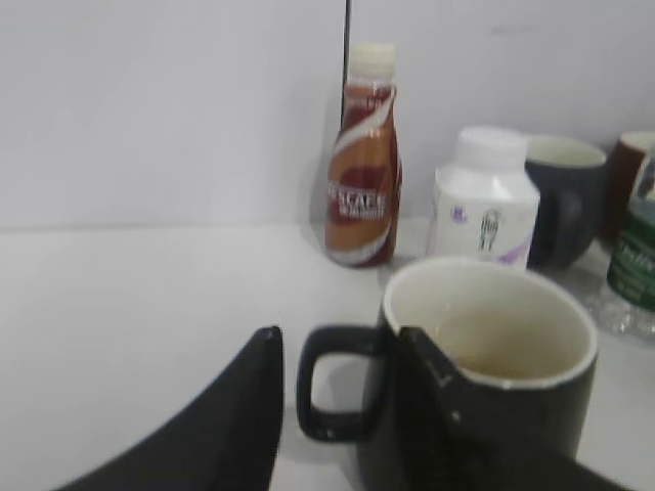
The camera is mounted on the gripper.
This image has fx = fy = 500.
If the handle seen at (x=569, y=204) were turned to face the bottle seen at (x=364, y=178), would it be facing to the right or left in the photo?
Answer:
Left
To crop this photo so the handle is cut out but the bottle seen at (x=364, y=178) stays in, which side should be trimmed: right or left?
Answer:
Right
